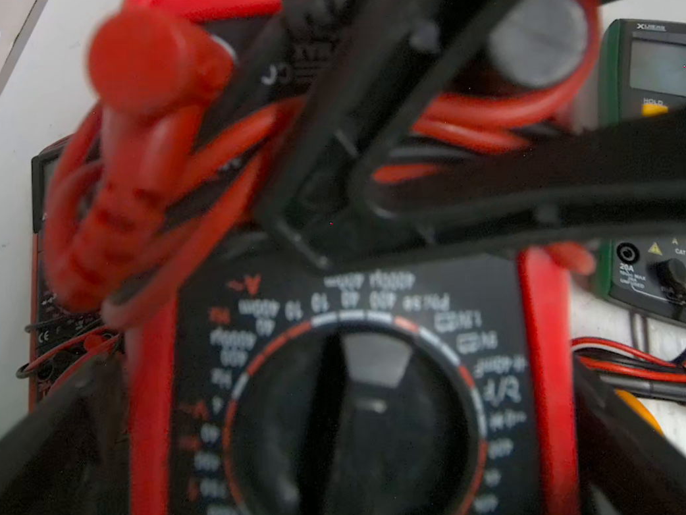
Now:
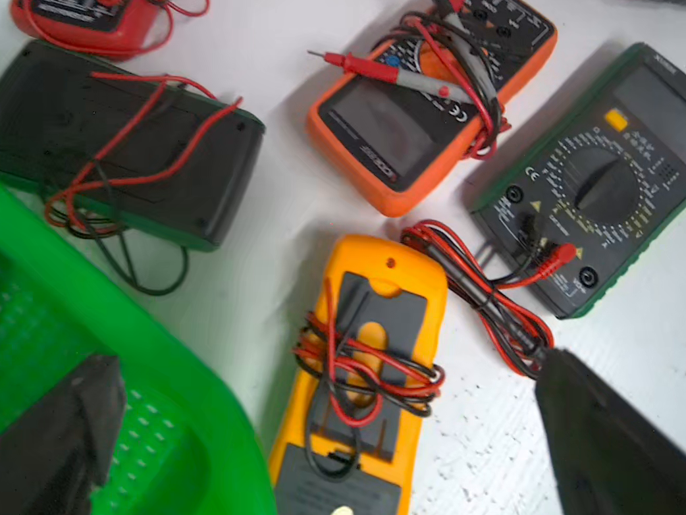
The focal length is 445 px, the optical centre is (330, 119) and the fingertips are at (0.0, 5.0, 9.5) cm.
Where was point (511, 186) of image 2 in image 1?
[619, 246]
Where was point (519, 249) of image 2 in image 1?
[676, 309]
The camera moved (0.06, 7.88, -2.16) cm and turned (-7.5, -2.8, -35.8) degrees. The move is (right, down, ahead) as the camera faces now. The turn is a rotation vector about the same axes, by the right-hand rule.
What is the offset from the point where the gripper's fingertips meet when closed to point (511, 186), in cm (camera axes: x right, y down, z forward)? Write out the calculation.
In image 1: (619, 246)
Lens distortion: small
Corrected for the turn = (619, 246) rotated by (7.5, 2.8, 35.8) degrees = (523, 337)
Shift in y = 337 − 186 = 151 px
Pixels from centre = 337 − 119 = 218 px
Depth = (focal length × move down − pixels from centre × move ahead) ÷ shift = (445 × 7.88 − 218 × (-2.16)) ÷ 151 = (3506.6 − (-470.88)) ÷ 151 = 3977.48 ÷ 151 = 26.3 cm
Right of the camera ≈ 10.8 cm
Down from the camera ≈ 3.7 cm
Offset = (right, down, depth) − fingertips = (10.8, 3.7, 26.3) − (0.0, 5.0, 9.5) = (10.8, -1.3, 16.8) cm
Between the fingers? no
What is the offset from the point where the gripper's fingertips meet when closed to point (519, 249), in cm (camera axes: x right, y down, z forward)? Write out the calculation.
In image 1: (676, 309)
Lens distortion: small
Corrected for the turn = (676, 309) rotated by (7.5, 2.8, 35.8) degrees = (529, 414)
Shift in y = 414 − 249 = 165 px
Pixels from centre = 414 − 119 = 295 px
Depth = (focal length × move down − pixels from centre × move ahead) ÷ shift = (445 × 7.88 − 295 × (-2.16)) ÷ 165 = (3506.6 − (-637.2)) ÷ 165 = 4143.8 ÷ 165 = 25.1 cm
Right of the camera ≈ 10.7 cm
Down from the camera ≈ 6.9 cm
Offset = (right, down, depth) − fingertips = (10.7, 6.9, 25.1) − (0.0, 5.0, 9.5) = (10.7, 1.9, 15.6) cm
Between the fingers? no
